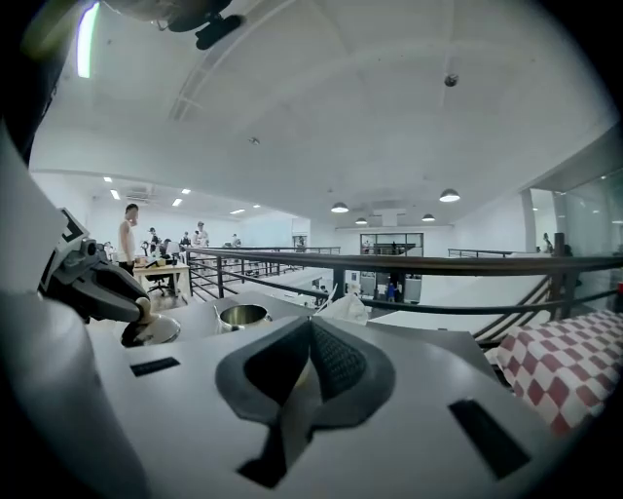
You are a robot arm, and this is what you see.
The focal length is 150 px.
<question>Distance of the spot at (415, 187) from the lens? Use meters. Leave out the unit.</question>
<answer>4.43</answer>
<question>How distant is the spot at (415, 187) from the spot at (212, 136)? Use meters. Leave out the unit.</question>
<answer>6.11</answer>
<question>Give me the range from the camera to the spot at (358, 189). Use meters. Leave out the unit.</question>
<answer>5.15</answer>
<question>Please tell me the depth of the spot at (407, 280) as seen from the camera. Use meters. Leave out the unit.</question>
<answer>6.38</answer>
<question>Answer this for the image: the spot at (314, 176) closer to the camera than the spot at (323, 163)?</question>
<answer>no</answer>
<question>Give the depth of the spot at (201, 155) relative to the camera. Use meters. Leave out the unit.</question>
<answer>2.30</answer>
